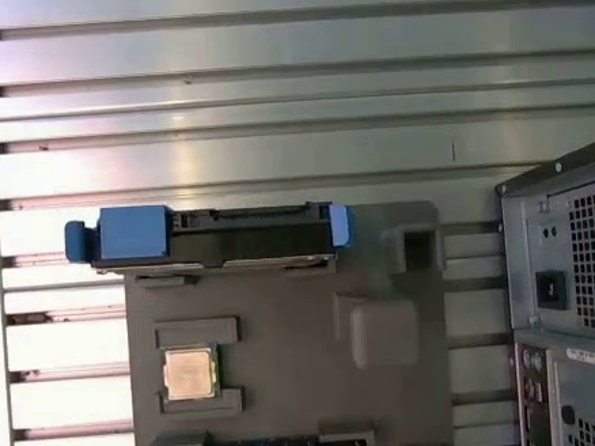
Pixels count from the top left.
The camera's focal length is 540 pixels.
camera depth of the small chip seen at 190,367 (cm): 35.2
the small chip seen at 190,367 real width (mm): 34
